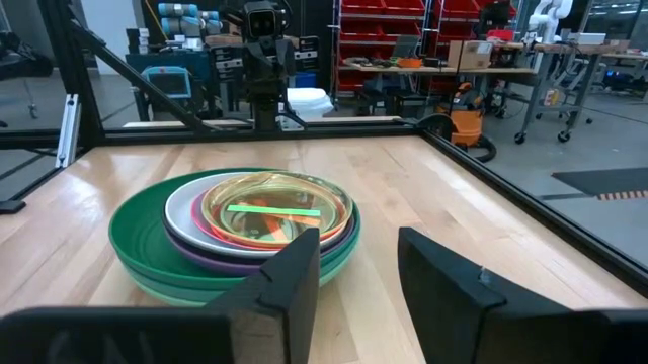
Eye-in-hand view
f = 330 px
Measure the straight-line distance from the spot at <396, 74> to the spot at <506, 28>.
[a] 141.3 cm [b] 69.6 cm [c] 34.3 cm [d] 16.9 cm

a

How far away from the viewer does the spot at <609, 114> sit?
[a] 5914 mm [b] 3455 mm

b

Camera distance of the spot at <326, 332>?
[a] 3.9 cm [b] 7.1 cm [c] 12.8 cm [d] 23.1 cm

d

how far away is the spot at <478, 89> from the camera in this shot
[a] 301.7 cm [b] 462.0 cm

a

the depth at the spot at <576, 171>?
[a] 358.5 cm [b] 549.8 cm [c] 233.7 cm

c

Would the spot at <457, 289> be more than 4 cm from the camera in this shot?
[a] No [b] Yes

b

